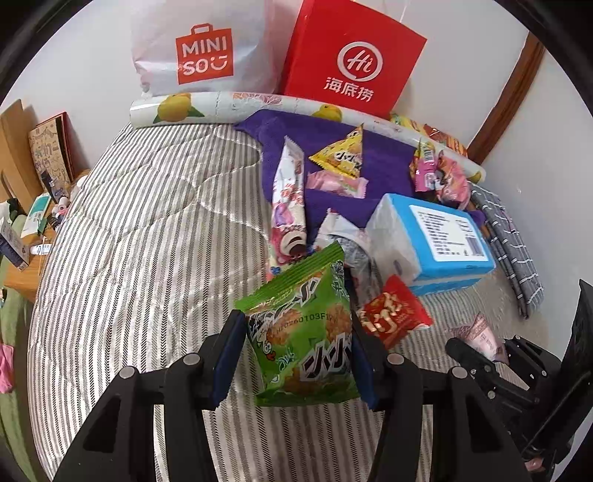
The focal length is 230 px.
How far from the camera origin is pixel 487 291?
25.7 centimetres

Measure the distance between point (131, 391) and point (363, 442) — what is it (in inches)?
6.45

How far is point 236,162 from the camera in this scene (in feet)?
0.87

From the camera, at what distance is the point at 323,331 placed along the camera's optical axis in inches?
3.30

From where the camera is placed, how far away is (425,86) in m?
0.40

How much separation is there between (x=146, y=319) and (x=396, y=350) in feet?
0.68

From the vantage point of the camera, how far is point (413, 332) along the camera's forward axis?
0.618ft

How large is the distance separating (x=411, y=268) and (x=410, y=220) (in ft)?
0.15

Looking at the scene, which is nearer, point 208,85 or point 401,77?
point 208,85

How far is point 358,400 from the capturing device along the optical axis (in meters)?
0.15

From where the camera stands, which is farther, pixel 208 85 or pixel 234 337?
pixel 208 85

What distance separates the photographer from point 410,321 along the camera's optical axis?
156mm

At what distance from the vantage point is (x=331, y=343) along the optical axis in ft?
0.27

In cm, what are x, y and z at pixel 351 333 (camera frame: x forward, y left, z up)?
(9.3, -2.6, -3.3)

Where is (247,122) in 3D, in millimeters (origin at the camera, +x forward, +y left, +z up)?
(303, 69, 207)

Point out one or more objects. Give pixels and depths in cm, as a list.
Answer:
- green snack packet (302, 330): 8.5 cm
- long pink roll-cake packet (289, 204): 18.0 cm
- yellow triangular packet (341, 157): 26.8 cm
- striped bed cover (141, 241): 17.7 cm
- red packet (395, 315): 15.8 cm
- purple towel (386, 155): 36.9 cm

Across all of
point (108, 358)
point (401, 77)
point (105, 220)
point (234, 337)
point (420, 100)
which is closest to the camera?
point (234, 337)

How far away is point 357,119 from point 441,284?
305mm
